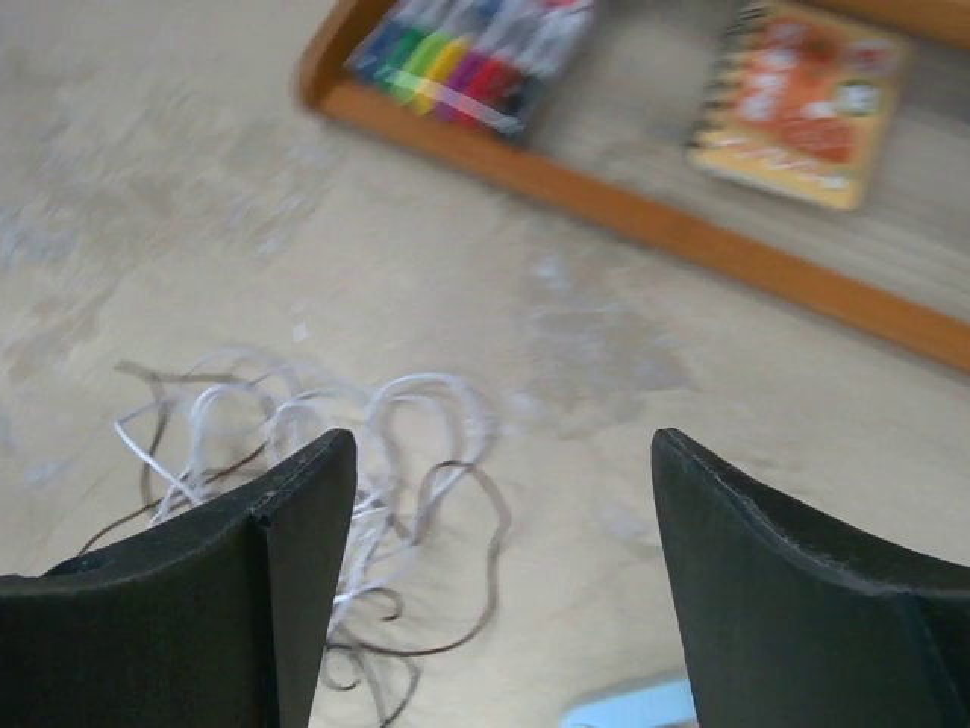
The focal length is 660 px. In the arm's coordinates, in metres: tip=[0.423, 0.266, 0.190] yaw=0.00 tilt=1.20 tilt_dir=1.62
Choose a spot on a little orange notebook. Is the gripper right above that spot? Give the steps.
Little orange notebook: pixel (807, 76)
Where the gripper would land: (548, 513)
Offset right in the image: about 0.137 m
Offset up in the image: about 0.212 m
Image right, in the arm's axes = (cos(yaw), sin(yaw)) = (cos(0.00), sin(0.00)) = (1.000, 0.000)
Image up, in the arm's axes = (-sin(yaw), cos(yaw)) = (0.000, 1.000)
Move = offset right * image right + offset up * image up = 0.137 * (1.000, 0.000) + 0.212 * (0.000, 1.000) = (0.137, 0.212) m
Goal = tip + move = (0.423, 0.266) + (0.137, 0.212) = (0.560, 0.478) m
Length of the move = sqrt(0.137^2 + 0.212^2) = 0.252 m
Lined up (within 0.02 m)? 0.252 >= 0.02, so no
